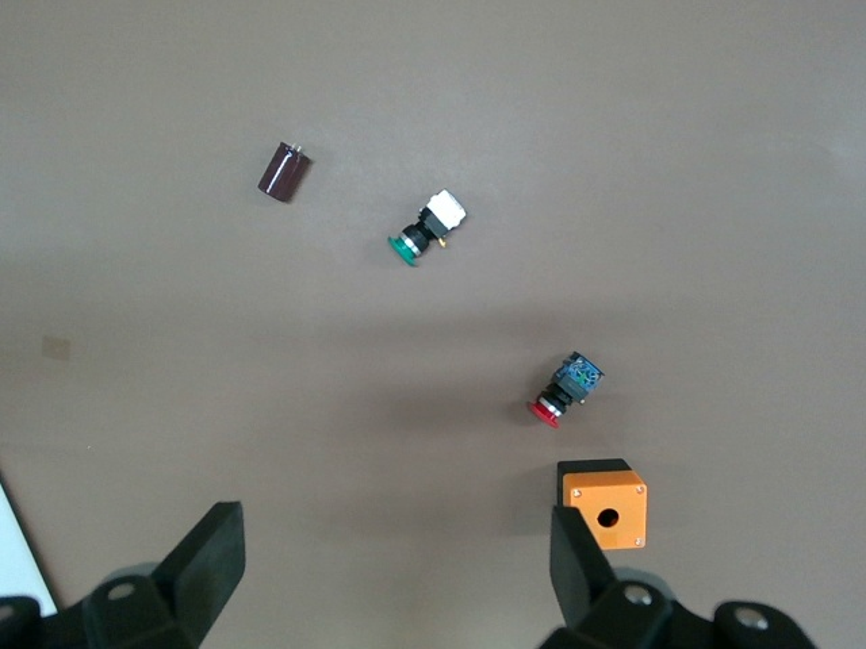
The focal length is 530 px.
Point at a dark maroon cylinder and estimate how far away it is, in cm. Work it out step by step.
Position in the image: (284, 175)
Endpoints: (272, 197), (297, 148)
Size in the image = sqrt((297 - 272)^2 + (197 - 148)^2) = 55 px
Real size: about 5.4 cm
Depth = focal length * real size / size in the image = 530 * 5.4 / 55 = 52.0 cm
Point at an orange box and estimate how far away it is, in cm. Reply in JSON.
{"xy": [602, 487], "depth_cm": 52.8}
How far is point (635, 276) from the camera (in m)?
0.55
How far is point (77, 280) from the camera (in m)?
0.55
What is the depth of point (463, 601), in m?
0.62
